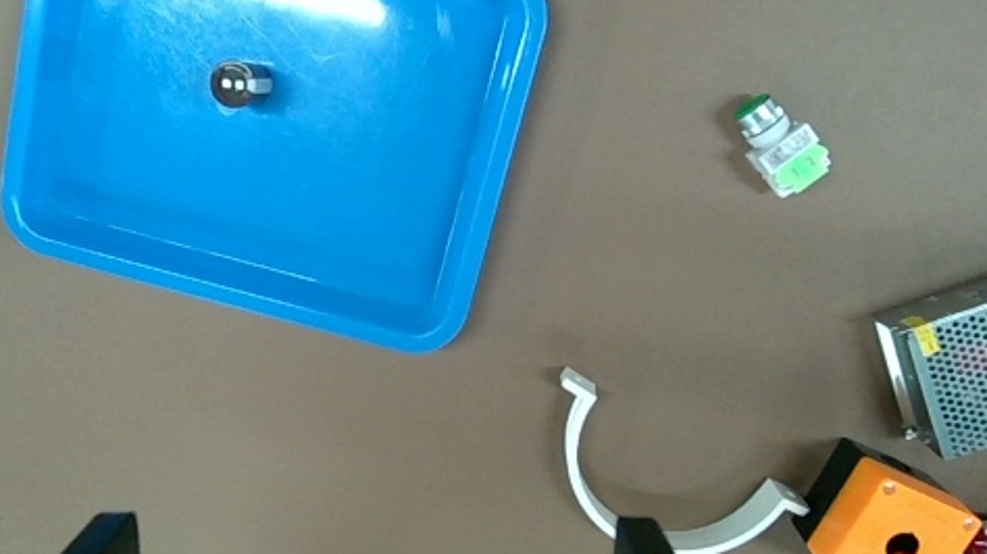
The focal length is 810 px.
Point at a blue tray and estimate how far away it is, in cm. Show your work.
Position in the image: (330, 205)
Endpoints: (22, 43), (506, 168)
Size in pixels = √((506 - 22)² + (168 - 43)²) = 500 px
Actual size ≈ 33.1 cm
Distance from the camera = focal length × actual size / size in pixels = 810 × 33.1 / 500 = 53.6 cm
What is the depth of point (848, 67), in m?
0.524
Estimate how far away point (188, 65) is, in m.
0.554
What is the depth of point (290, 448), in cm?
60.9
